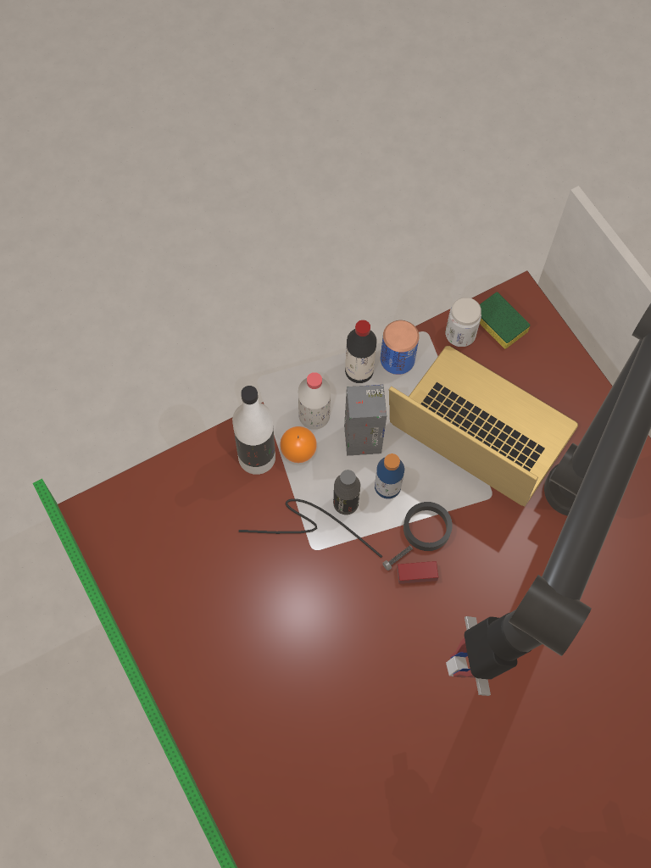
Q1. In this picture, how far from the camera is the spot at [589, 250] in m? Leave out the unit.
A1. 2.33

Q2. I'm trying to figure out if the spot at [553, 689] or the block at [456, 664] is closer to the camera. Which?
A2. block at [456, 664]

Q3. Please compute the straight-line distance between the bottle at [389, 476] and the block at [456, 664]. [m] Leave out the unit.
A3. 0.46

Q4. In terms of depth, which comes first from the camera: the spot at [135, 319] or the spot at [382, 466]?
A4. spot at [382, 466]

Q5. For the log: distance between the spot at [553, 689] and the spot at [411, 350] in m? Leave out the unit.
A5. 0.72

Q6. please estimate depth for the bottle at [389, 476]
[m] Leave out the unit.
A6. 2.17

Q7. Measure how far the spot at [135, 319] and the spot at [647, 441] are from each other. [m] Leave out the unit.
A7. 1.74

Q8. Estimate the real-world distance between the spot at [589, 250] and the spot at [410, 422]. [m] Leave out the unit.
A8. 0.53

